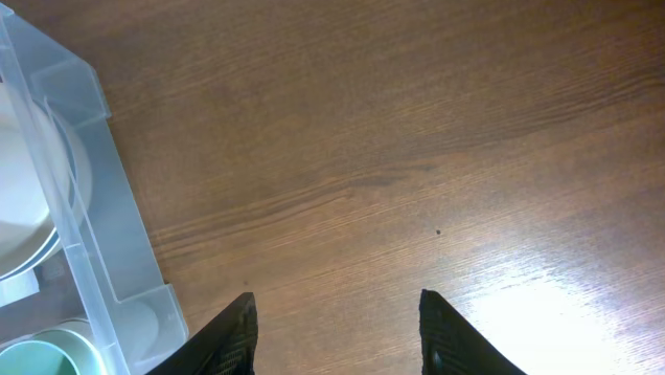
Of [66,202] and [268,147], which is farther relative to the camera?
[268,147]

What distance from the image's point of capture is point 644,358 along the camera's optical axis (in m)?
0.367

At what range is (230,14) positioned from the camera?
38.7cm

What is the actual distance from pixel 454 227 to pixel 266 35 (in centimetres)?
30.4

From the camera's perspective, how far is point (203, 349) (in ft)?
0.211

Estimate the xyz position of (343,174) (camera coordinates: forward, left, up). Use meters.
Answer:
(0.380, -0.012, 0.015)

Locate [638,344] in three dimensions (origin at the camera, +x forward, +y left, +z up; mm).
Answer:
(368, -331, -169)

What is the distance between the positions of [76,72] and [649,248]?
0.661 metres

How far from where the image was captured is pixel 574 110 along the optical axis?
374 mm

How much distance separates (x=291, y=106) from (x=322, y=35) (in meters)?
0.089

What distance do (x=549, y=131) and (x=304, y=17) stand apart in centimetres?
30.3

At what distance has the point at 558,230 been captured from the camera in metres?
0.372

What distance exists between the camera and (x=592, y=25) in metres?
0.376

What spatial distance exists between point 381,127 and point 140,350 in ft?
1.072

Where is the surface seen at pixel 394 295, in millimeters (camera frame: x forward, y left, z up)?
(376, -69, -120)

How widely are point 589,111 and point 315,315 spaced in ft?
1.245

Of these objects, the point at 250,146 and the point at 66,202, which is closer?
the point at 66,202

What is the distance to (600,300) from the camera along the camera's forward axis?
37.0 cm

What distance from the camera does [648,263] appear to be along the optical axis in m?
0.369

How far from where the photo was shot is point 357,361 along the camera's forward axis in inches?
14.82
